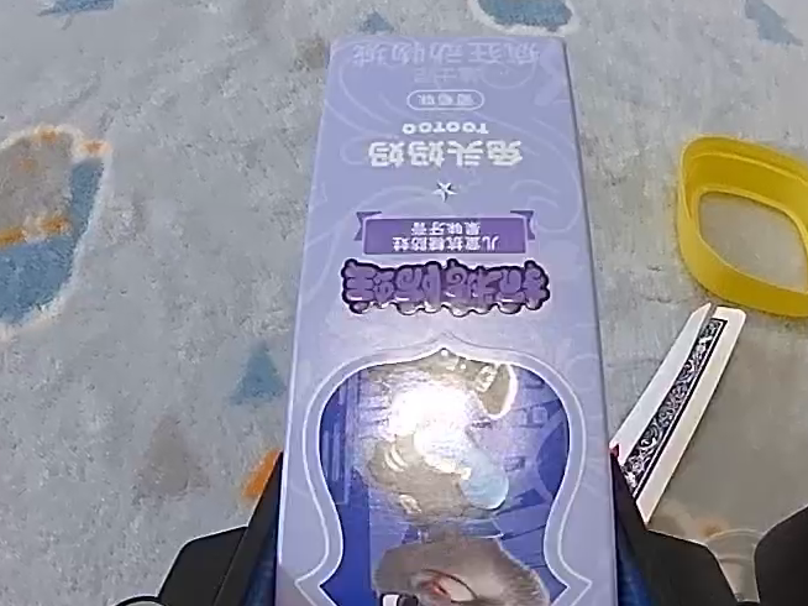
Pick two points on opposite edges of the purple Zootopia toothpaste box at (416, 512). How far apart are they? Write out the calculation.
True size ≈ 4.2 cm
Opposite edges: (282, 511), (611, 515)
Size in pixels = √((611 − 282)² + (515 − 511)²) = 329 px
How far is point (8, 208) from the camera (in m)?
0.212
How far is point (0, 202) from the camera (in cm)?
21.3
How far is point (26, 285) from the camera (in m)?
0.198
